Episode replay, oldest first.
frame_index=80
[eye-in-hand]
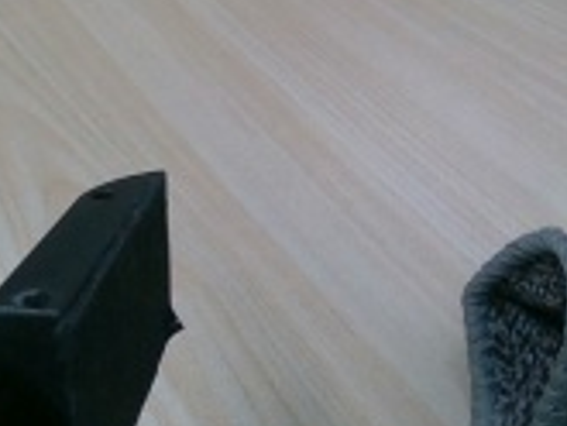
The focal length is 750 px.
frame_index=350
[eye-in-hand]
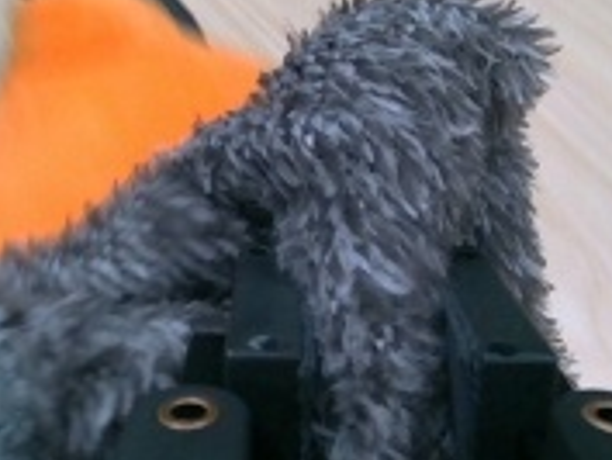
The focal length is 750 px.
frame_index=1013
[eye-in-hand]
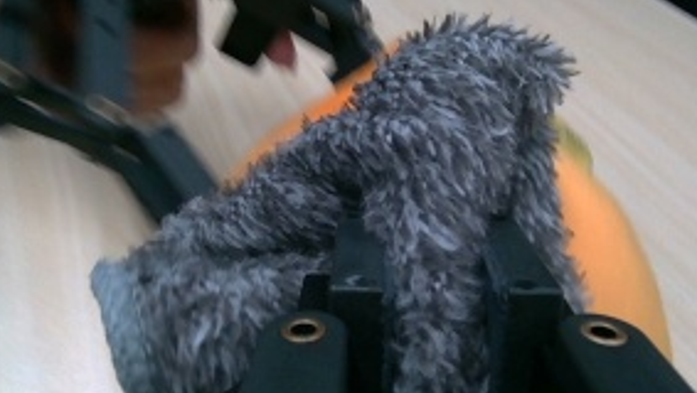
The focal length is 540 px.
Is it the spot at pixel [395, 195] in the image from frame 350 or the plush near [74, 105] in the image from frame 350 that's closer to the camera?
The spot at pixel [395, 195] in the image from frame 350

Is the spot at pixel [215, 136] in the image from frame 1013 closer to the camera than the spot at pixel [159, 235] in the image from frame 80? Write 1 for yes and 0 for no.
0

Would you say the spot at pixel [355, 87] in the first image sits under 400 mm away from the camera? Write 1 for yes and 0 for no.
1

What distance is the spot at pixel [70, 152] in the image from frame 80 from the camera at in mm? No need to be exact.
~216 mm

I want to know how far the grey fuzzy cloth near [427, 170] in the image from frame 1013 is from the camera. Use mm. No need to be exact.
~85 mm

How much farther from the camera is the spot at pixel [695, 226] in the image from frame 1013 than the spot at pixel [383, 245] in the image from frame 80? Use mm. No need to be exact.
106 mm

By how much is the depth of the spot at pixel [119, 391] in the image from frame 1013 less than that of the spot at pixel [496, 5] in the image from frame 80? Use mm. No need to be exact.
42 mm

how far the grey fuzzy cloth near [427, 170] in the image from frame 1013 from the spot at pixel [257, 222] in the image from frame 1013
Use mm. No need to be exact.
~30 mm

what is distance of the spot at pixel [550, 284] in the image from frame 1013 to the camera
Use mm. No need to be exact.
~73 mm

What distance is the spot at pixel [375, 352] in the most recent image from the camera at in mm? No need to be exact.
~73 mm

